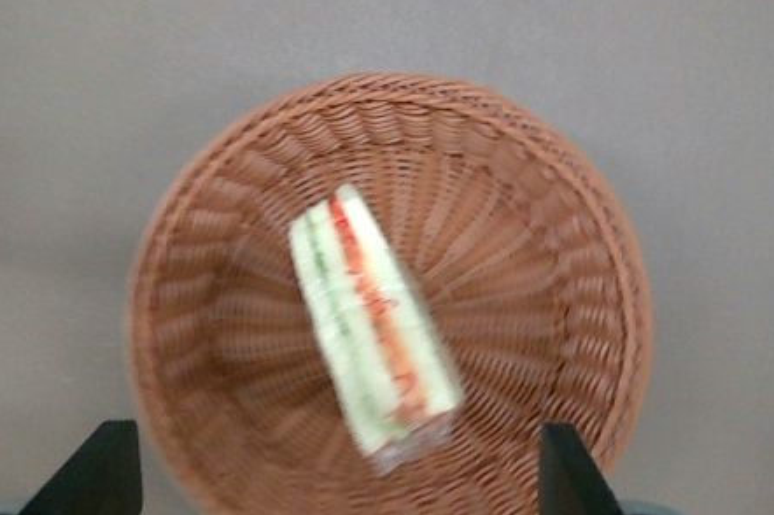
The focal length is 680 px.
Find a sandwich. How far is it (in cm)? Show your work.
Position in the image: (375, 321)
Edge pixels: (321, 351), (419, 300)
Apparent size = √((419 - 321)² + (351 - 300)²) = 110 px
Real size ≈ 5.4 cm
Depth = focal length × real size / apparent size = 680 × 5.4 / 110 = 33.4 cm
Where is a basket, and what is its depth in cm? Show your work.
Position in the image: (216, 310)
Edge pixels: (202, 505), (575, 149)
Apparent size = √((575 - 202)² + (505 - 149)²) = 516 px
Real size ≈ 28.9 cm
Depth = focal length × real size / apparent size = 680 × 28.9 / 516 = 38.1 cm
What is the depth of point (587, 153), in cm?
42.5
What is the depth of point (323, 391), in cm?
42.3
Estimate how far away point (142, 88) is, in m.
0.419
